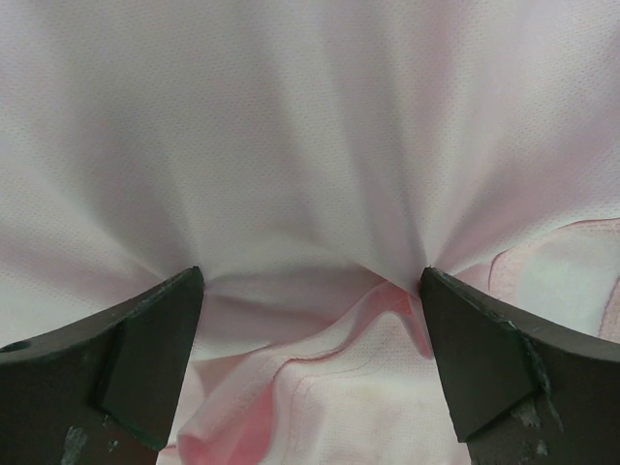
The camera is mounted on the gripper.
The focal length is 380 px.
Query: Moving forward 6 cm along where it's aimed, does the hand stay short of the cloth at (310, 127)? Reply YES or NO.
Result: NO
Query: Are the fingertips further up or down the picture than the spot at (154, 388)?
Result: up
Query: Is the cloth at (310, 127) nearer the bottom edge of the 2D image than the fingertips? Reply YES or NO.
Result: NO
